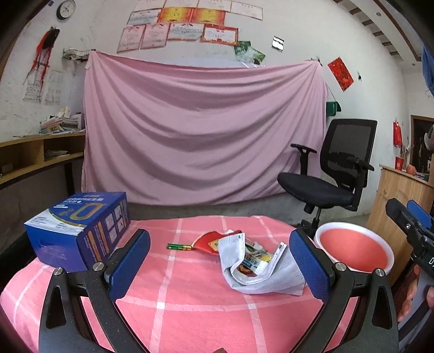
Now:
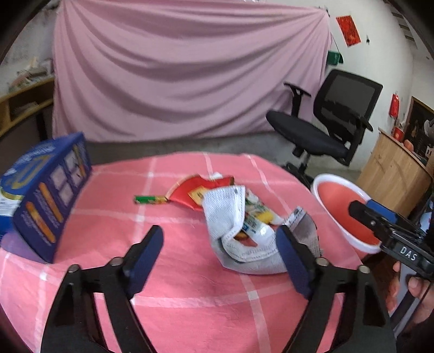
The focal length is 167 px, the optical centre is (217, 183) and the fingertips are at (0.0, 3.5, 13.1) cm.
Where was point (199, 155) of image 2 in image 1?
[217, 217]
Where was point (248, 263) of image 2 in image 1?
[249, 286]
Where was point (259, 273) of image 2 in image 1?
[257, 293]
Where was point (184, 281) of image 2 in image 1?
[202, 296]
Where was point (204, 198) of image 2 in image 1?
[217, 242]
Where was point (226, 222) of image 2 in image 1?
[233, 258]
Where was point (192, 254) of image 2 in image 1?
[209, 281]
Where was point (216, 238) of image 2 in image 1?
[226, 268]
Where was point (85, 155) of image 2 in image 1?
[126, 210]
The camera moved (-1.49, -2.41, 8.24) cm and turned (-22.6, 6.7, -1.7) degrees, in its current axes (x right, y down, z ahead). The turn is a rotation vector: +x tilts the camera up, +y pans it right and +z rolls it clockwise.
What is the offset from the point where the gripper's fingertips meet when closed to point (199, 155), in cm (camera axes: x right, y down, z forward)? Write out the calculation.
In image 1: (217, 217)
Lens distortion: small
Corrected for the turn = (217, 217) rotated by (22.6, -6.7, 1.7) degrees = (197, 150)
Parallax in y = 150 - 155 = -5 px, too small to triangulate
Estimated depth ≈ 34.1 cm
Right of the camera = (x - centre x) * depth / focal length = (199 - 217) * 34.1 / 167 = -3.7 cm
Down from the camera = (y - centre y) * depth / focal length = (155 - 183) * 34.1 / 167 = -5.7 cm
Offset = (right, down, depth) - fingertips = (-3.7, -5.7, 34.1) - (0.0, 3.5, 13.1) = (-3.7, -9.2, 21.0) cm
Between the fingers? no
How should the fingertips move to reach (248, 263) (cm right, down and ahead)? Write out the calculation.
In image 1: (249, 286)
Lens distortion: too large to triangulate
Estimated depth ≈ 14.3 cm
Right of the camera ≈ 2.9 cm
Down from the camera ≈ 7.6 cm
Offset = (right, down, depth) - fingertips = (2.9, 7.6, 14.3) - (0.0, 3.5, 13.1) = (2.9, 4.1, 1.2) cm
Between the fingers? no
